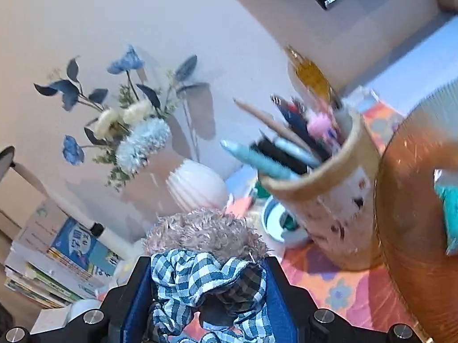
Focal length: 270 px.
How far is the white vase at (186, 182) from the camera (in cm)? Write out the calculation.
Real size ≈ 8.0 cm
Endpoints: (171, 195), (205, 166)
Apparent size = √((205 − 171)² + (195 − 166)²) = 45 px
Depth = focal length × real size ÷ apparent size = 270 × 8.0 ÷ 45 = 48.0 cm
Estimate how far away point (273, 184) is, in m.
0.195
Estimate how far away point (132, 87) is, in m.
0.445
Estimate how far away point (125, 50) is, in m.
0.464
